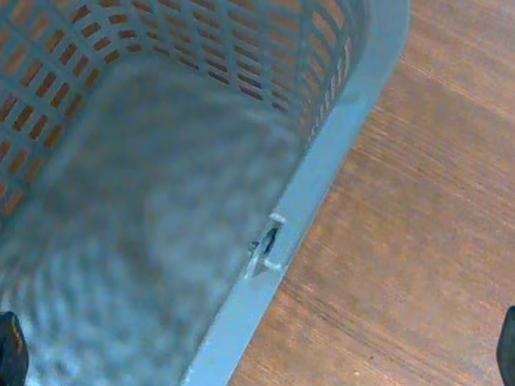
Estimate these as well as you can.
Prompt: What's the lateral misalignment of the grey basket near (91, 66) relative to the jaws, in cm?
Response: 17.4 cm left

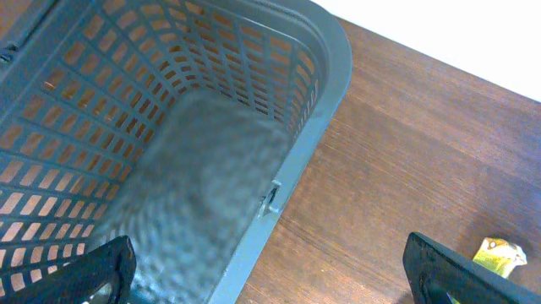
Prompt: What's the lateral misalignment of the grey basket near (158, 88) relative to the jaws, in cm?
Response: 18.9 cm left

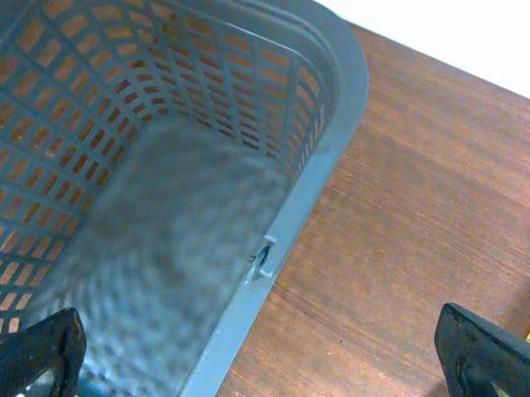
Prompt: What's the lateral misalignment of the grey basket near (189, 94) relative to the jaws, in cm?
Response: 8.7 cm left

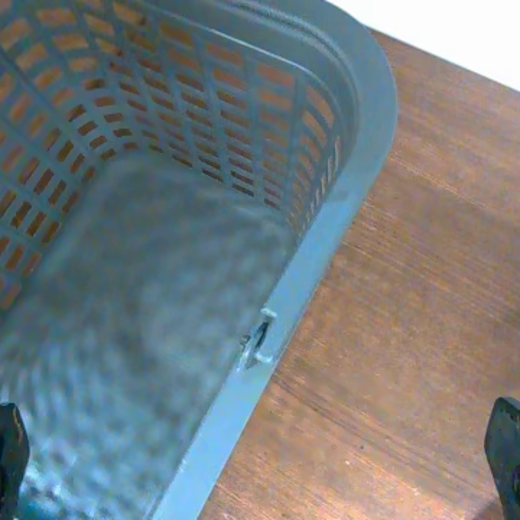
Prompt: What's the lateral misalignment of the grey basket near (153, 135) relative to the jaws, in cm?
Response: 10.7 cm left

